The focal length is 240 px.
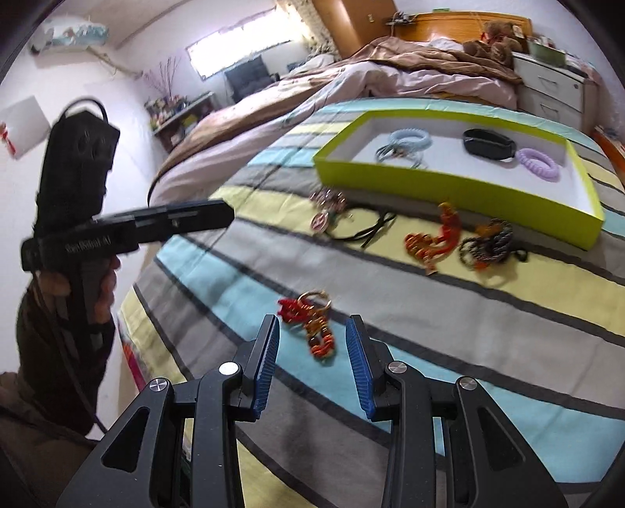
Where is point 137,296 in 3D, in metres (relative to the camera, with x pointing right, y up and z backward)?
(-0.232, -0.046, -0.259)

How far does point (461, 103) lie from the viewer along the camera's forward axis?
0.928ft

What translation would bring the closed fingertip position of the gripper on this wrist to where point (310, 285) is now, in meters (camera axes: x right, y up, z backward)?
(-0.001, 0.020, -0.047)

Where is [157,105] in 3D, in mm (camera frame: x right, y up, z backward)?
(-1733, 1775, -1876)

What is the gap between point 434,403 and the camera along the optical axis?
6.2cm

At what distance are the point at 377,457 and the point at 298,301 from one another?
11.2 centimetres

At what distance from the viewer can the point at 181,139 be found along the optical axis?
206.5 cm

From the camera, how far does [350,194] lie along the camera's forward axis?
0.741 ft

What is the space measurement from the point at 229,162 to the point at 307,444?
0.705 m

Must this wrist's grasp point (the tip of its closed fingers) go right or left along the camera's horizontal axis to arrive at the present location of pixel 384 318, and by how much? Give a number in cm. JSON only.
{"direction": "right", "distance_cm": 4.4}

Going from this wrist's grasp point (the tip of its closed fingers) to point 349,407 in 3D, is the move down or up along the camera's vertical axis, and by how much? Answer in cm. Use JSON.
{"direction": "down", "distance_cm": 4.3}

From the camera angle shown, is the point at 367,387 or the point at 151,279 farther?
the point at 151,279

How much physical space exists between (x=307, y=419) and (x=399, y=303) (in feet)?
0.292

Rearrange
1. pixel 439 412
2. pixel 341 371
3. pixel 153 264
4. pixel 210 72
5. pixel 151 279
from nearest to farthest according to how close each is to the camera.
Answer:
pixel 439 412
pixel 341 371
pixel 151 279
pixel 153 264
pixel 210 72

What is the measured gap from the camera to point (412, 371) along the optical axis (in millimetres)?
73

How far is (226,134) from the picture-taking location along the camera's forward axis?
0.742 m

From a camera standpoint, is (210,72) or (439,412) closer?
(439,412)

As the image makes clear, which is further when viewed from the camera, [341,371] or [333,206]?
[333,206]

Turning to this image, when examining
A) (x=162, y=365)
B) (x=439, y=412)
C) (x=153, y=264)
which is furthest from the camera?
(x=153, y=264)

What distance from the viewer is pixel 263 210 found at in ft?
0.857

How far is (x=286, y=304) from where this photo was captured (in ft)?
0.521

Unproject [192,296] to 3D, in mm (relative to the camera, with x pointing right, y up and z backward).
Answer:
(-116, -33, -215)

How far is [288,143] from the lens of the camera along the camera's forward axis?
1.223ft

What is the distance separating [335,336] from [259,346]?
6.3cm

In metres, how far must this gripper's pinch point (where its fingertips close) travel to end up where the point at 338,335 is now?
0.023

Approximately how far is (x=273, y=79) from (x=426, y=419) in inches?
110.61

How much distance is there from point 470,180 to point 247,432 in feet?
0.745
